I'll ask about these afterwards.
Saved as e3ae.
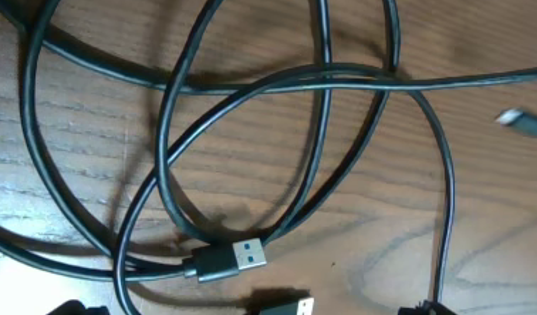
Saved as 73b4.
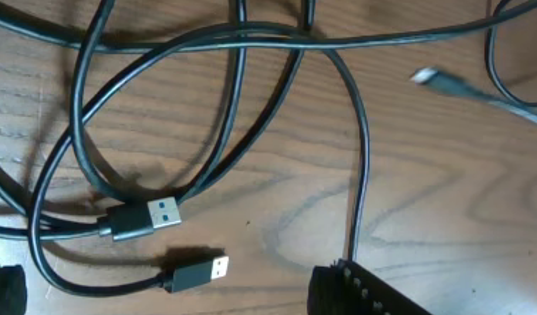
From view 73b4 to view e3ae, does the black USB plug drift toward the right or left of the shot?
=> right
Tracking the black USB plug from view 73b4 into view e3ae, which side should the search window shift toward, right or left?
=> right
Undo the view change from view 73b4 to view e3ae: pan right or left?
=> right
